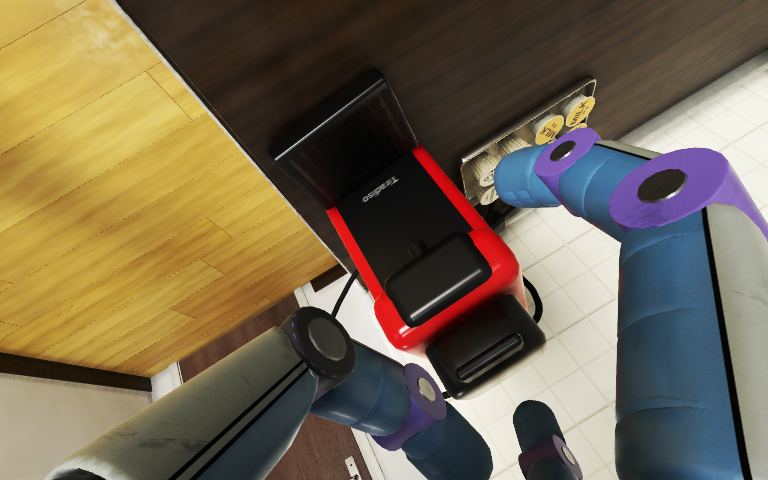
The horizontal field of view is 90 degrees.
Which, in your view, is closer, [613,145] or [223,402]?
[223,402]

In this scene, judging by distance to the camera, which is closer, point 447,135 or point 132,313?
point 447,135

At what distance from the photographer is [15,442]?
56.79 inches

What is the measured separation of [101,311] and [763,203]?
2.11 metres

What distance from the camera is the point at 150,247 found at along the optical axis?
151.5 cm

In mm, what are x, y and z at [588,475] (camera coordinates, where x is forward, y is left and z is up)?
(453, -242, -279)

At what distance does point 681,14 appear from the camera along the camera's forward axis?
0.45 metres

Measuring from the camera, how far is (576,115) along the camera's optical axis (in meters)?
0.47

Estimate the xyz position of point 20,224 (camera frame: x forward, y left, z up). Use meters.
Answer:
(1.203, 1.141, 0.049)

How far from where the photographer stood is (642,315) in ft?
0.21

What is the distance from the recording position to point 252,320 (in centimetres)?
225.9

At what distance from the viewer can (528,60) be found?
1.275ft

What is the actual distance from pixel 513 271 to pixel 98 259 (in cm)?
166.6

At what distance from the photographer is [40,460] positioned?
1.49 metres

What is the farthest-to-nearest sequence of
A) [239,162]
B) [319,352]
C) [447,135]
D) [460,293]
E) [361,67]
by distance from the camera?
1. [239,162]
2. [447,135]
3. [361,67]
4. [460,293]
5. [319,352]

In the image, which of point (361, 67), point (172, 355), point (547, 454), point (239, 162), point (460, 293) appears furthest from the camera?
point (172, 355)

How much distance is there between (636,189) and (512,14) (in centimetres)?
32.0

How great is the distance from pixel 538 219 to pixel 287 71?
46.8 cm

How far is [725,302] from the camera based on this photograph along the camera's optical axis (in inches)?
2.18

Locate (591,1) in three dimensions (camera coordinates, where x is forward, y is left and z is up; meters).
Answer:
(0.368, -0.199, 0.229)

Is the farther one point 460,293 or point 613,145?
point 460,293

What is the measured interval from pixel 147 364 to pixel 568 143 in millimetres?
2538

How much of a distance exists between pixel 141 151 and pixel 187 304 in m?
0.93
